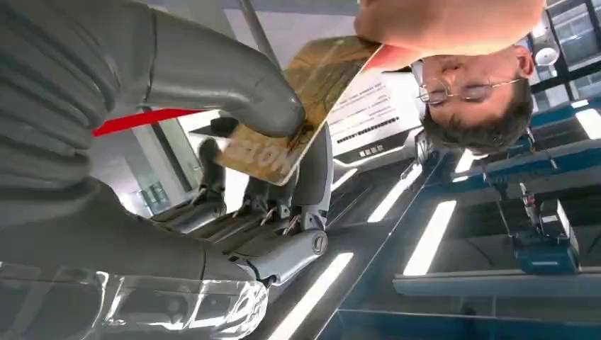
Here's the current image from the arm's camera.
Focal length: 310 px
<question>Determine whether the spot at x=349, y=13 is positioned farther from the camera than the spot at x=262, y=44.</question>
<answer>yep</answer>
<question>How far does the camera sit from the spot at x=193, y=189? No need to be exact.</question>
<answer>3.7m</answer>
<question>How far apart, point to point, are the spot at x=349, y=13 and the spot at x=193, y=189? No need to be exact.</question>
<answer>3.0m</answer>
